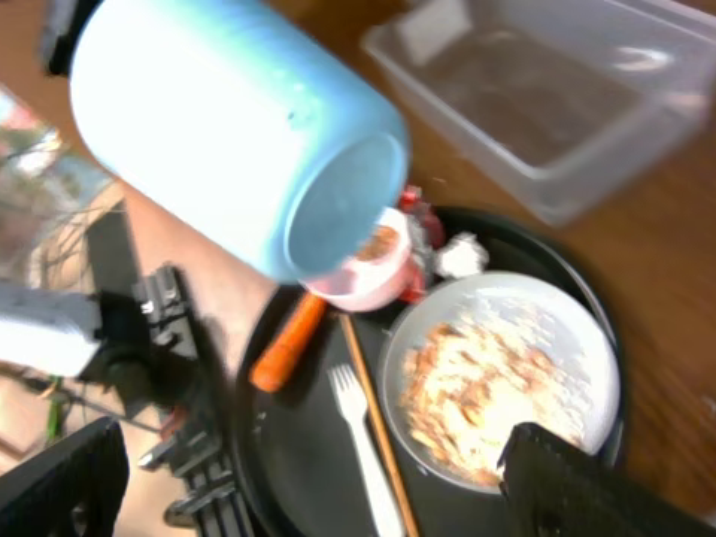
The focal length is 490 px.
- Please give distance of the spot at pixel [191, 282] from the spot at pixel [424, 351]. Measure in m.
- 0.354 metres or so.
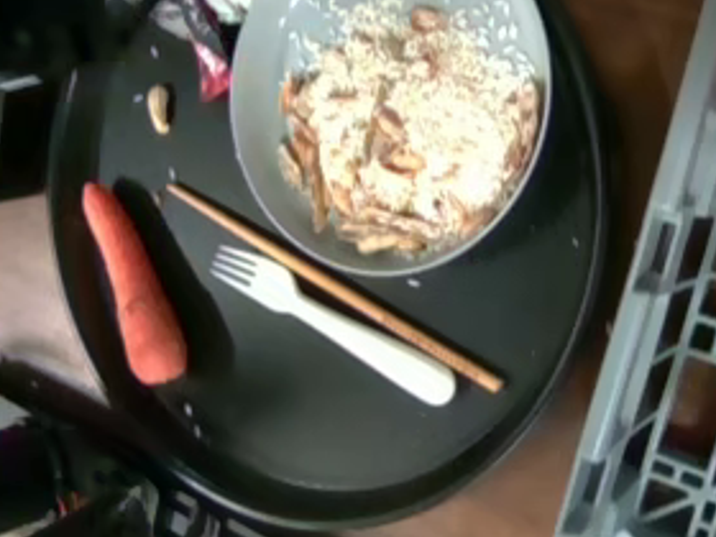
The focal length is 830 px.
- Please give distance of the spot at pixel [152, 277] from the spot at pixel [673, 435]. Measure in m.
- 0.319 metres or so.
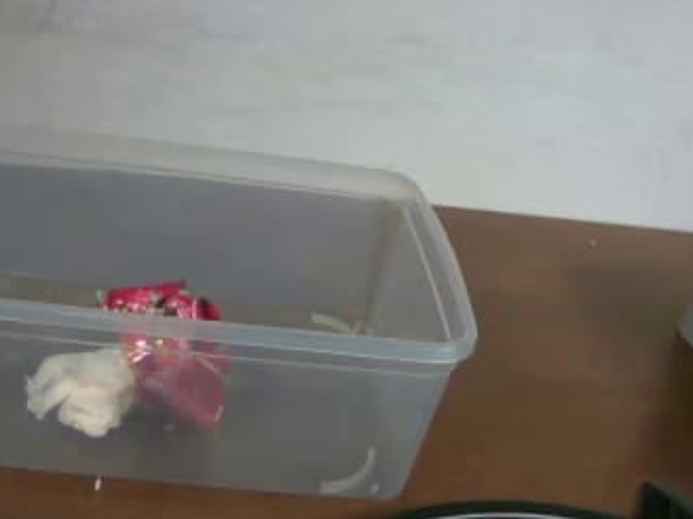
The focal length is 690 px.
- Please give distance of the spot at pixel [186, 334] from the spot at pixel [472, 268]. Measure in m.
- 0.340 metres or so.
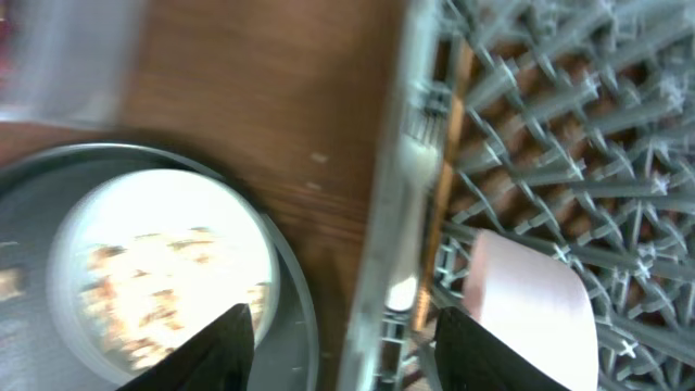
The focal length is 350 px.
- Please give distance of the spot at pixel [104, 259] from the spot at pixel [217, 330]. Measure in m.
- 0.305 metres or so.
